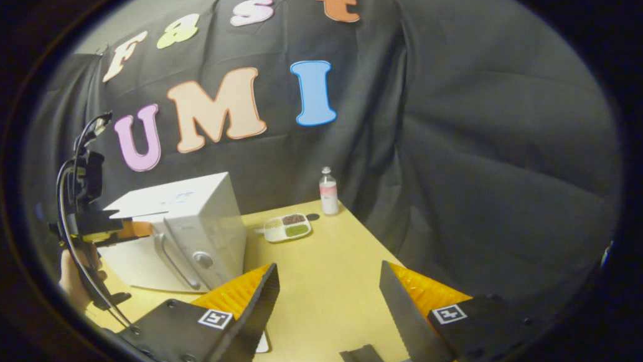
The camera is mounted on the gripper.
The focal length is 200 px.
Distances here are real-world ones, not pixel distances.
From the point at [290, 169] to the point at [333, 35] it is 682 millimetres.
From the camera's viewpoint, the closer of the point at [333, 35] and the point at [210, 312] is the point at [210, 312].
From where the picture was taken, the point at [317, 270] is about 440 millimetres away.
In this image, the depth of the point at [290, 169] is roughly 762 millimetres.
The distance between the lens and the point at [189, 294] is 341 millimetres.
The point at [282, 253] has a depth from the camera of 515 millimetres.
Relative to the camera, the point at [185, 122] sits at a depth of 580 millimetres.
